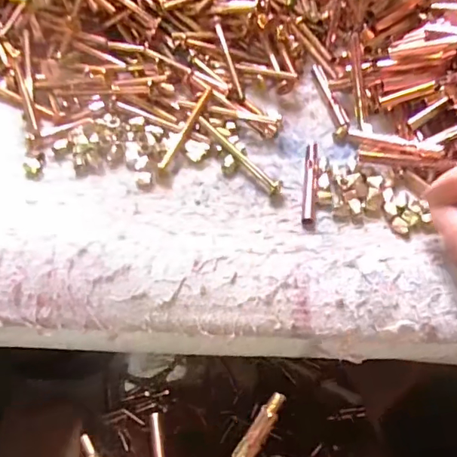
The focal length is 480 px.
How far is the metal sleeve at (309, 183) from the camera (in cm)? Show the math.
Opposite edges: (313, 142), (307, 225)
Actual size ~ 5.1 cm
Size in the image = sqrt((313 - 307)**2 + (225 - 142)**2) = 83 px
Depth = focal length * actual size / size in the image = 480 * 5.1 / 83 = 29.5 cm
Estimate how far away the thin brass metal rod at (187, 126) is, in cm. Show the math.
Opposite edges: (212, 89), (160, 170)
Actual size ~ 6.0 cm
Size in the image = sqrt((212 - 160)**2 + (170 - 89)**2) = 96 px
Depth = focal length * actual size / size in the image = 480 * 6.0 / 96 = 30.0 cm
